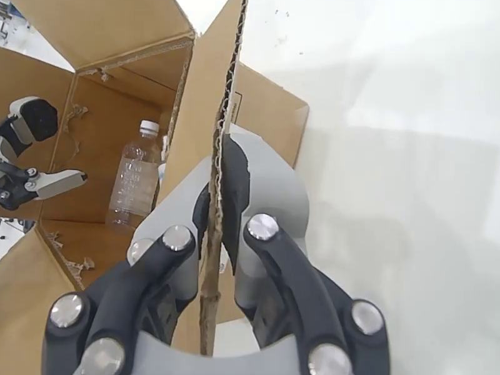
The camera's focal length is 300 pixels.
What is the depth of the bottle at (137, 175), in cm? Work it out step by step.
Physical span: about 16.5 cm
Opposite edges: (124, 229), (152, 122)
Span in the image = sqrt((152 - 124)^2 + (229 - 122)^2) = 111 px
Distance = focal length * physical span / span in the image = 300 * 16.5 / 111 = 44.6 cm
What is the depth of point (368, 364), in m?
0.061
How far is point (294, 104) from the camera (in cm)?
29.9
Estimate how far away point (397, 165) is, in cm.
24.4
